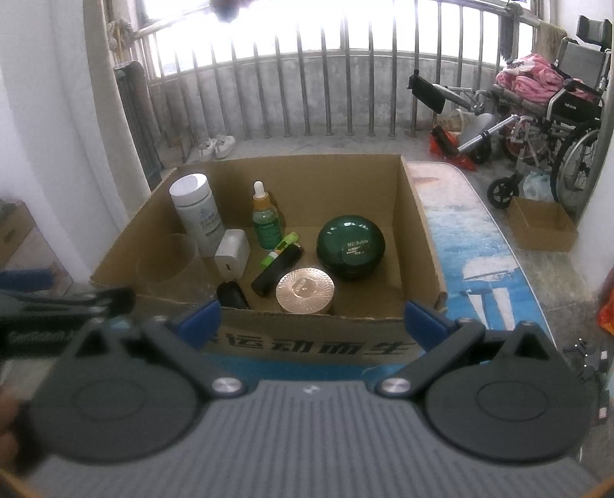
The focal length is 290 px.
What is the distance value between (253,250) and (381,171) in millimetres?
232

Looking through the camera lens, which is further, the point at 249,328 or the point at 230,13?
the point at 230,13

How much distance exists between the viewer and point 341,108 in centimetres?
188.2

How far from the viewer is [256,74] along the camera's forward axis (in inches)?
71.01

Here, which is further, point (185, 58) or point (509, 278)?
point (185, 58)

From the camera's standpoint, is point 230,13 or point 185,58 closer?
point 230,13

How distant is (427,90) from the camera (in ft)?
3.851

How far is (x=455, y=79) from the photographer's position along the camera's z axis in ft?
5.033

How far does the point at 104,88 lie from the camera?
77.2 cm

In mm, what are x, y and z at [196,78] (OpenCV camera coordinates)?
(-881, -1251, 1859)

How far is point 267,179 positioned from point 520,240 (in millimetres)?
1159

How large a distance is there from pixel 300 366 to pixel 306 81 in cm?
194.0

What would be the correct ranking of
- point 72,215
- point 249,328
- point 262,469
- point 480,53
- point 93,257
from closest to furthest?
point 262,469 < point 249,328 < point 72,215 < point 93,257 < point 480,53

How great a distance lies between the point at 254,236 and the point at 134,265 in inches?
8.27

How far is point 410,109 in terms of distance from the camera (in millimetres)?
1772

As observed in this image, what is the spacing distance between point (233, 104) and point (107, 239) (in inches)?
55.50

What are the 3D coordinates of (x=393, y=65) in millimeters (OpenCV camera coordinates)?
(544, -1145, 1589)

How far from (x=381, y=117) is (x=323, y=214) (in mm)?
1693

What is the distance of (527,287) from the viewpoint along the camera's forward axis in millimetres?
329

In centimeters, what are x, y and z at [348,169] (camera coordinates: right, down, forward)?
(5.5, -10.2, 40.6)

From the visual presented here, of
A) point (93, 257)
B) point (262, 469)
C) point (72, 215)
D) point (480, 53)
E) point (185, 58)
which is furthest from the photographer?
point (185, 58)

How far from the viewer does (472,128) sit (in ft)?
3.569

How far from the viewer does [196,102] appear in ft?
6.521
